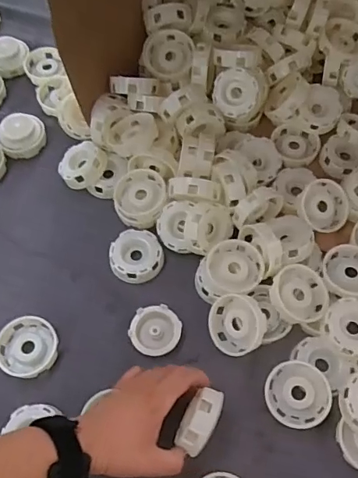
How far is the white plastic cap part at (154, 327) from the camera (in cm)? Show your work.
Edges: (127, 330), (182, 330)
True size ≈ 6.4 cm
Size in the image = 182 − 127 = 55 px
Focal length ≈ 470 px
Distance = focal length × true size ÷ size in the image = 470 × 6.4 ÷ 55 = 54.7 cm
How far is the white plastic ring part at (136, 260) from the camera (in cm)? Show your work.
Edges: (108, 256), (164, 256)
True size ≈ 7.0 cm
Size in the image = 164 − 108 = 56 px
Distance = focal length × true size ÷ size in the image = 470 × 7.0 ÷ 56 = 58.8 cm
